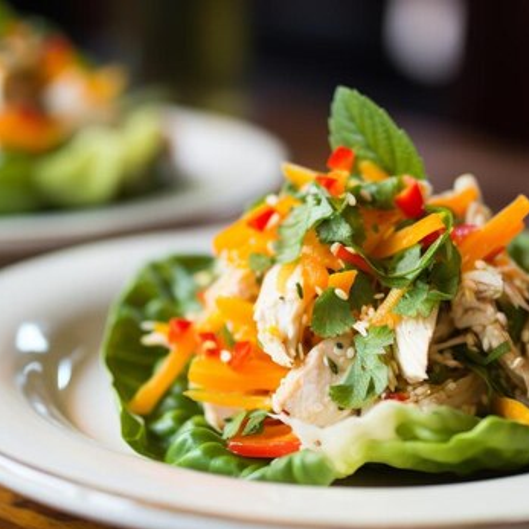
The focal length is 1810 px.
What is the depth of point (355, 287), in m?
0.56
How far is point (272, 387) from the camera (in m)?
0.57
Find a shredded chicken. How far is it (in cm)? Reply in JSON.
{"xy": [281, 316], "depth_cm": 56.0}
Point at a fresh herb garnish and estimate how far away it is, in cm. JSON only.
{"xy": [372, 134], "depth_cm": 59.2}
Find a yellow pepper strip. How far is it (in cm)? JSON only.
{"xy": [235, 377], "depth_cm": 56.7}
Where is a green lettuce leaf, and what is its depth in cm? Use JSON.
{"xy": [104, 162], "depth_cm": 86.7}
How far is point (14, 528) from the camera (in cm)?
54.2
